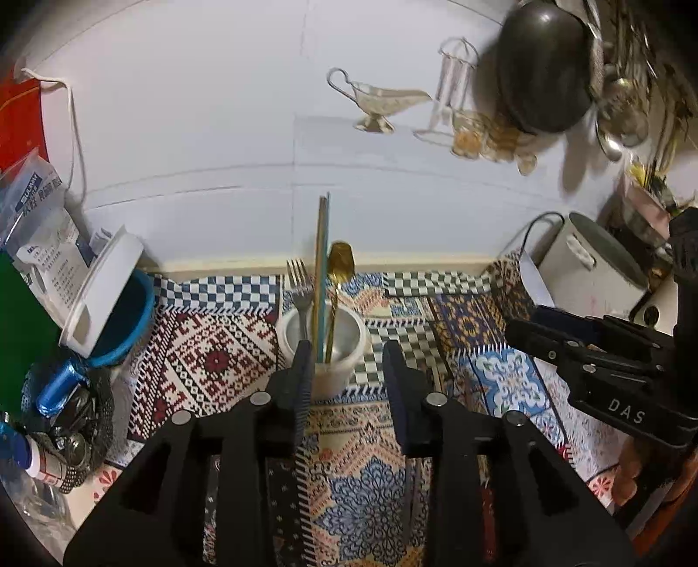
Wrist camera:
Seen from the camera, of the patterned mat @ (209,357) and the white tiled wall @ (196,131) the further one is the patterned mat.
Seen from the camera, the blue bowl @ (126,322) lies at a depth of 0.280 m.
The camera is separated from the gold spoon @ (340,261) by 0.280 m.
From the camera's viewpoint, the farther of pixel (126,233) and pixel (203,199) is pixel (203,199).
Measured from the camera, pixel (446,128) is 0.302 m away.
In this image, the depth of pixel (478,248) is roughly 0.472 m.
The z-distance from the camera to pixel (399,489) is 0.226 m.
